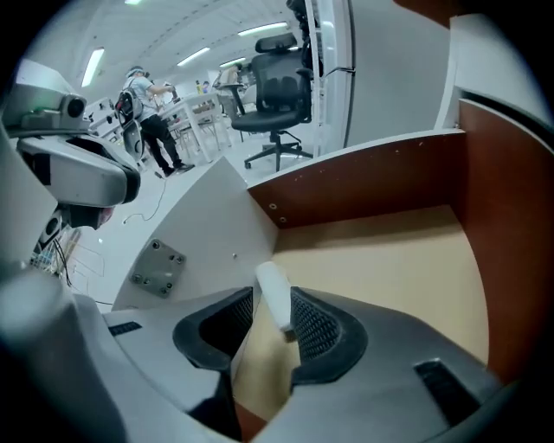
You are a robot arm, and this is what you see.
Q1. Compare pixel (x=372, y=114) with the cylinder at (x=275, y=298): which one is closer to the camera?
Options: the cylinder at (x=275, y=298) | pixel (x=372, y=114)
A1. the cylinder at (x=275, y=298)

Q2. Work out how far pixel (x=372, y=114) is from the cylinder at (x=275, y=298).
Options: 58.4 cm | 84.4 cm | 121.8 cm
A2. 58.4 cm

Q3. Given pixel (x=351, y=304) and pixel (x=344, y=255), return the one farther from the camera.
Options: pixel (x=351, y=304) | pixel (x=344, y=255)
A3. pixel (x=344, y=255)

Q4. Can you tell if pixel (x=162, y=269) is closer to the camera than pixel (x=259, y=195)?
Options: Yes | No
A4. Yes

Q5. Pixel (x=154, y=211) is further than pixel (x=163, y=258) by how much?
Options: 49.4 cm | 92.6 cm
A5. 92.6 cm

Q6. What distance is there between pixel (x=344, y=255) and pixel (x=259, y=195)?
Options: 6.2 cm | 9.2 cm | 4.1 cm | 13.9 cm
A6. 13.9 cm

Q7. What is the true 3D distance from pixel (x=351, y=304) to pixel (x=162, y=269)?
Options: 13.6 cm | 8.5 cm
A7. 13.6 cm

